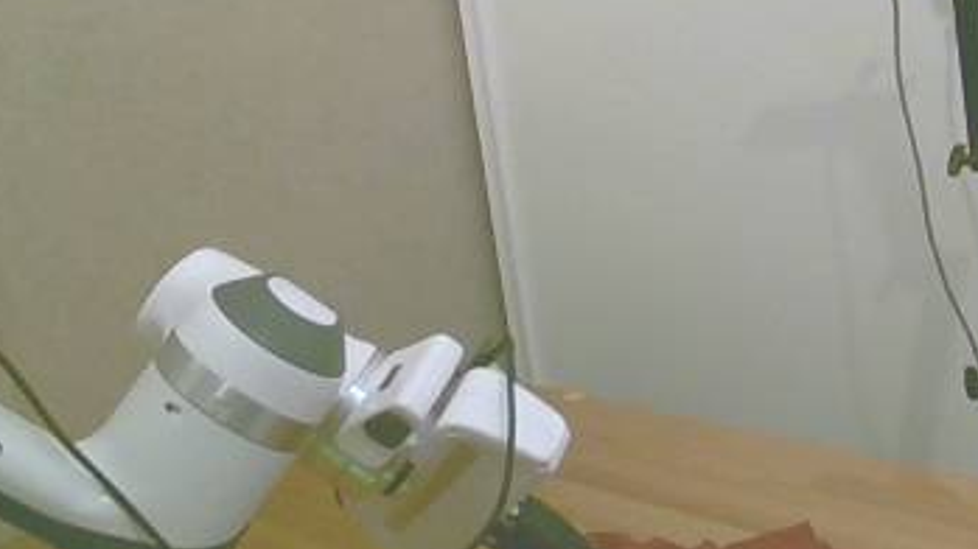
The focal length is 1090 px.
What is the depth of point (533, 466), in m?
0.633
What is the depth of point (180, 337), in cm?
57.8
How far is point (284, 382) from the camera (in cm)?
56.6
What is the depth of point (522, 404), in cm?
64.2
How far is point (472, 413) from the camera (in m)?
0.628
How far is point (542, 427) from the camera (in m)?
0.638
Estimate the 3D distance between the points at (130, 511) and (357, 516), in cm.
21.3
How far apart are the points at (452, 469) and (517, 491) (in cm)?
4.5
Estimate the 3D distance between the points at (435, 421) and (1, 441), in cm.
22.5
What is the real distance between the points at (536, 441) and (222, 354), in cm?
18.4
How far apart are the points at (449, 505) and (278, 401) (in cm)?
17.0
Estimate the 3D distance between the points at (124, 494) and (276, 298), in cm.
12.4
